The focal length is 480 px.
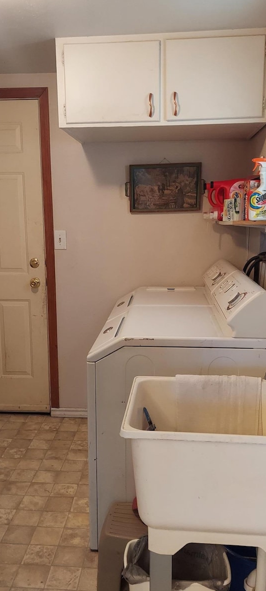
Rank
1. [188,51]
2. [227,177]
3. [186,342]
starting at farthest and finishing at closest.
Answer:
[227,177] → [188,51] → [186,342]

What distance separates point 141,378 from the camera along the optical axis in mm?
1480

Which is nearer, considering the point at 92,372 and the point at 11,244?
the point at 92,372

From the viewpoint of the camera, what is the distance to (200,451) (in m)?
1.15

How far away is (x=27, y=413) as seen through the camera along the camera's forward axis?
3.23 meters

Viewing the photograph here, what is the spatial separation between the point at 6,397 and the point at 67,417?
1.45 ft

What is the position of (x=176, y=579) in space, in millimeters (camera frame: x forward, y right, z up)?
(1420, 133, -858)

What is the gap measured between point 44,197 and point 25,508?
1782 mm

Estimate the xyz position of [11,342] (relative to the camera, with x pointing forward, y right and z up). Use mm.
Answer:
(3181, -813, -318)

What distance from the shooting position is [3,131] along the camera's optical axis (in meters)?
2.97

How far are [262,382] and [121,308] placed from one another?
3.91ft

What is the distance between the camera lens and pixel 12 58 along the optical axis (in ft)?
8.51

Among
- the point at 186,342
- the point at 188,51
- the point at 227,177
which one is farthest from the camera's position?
the point at 227,177

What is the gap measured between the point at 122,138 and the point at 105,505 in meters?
1.93

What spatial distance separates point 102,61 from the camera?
2.26m

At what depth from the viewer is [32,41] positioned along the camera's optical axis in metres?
2.32

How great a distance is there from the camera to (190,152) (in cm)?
284

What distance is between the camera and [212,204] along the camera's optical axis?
8.58 feet

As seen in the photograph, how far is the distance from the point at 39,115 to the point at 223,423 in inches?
87.7

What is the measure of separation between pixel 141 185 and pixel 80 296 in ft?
2.59

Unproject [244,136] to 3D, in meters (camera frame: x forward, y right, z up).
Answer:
(2.69, 0.62, 0.88)

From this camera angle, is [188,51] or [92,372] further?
[188,51]

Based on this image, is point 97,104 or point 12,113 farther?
point 12,113
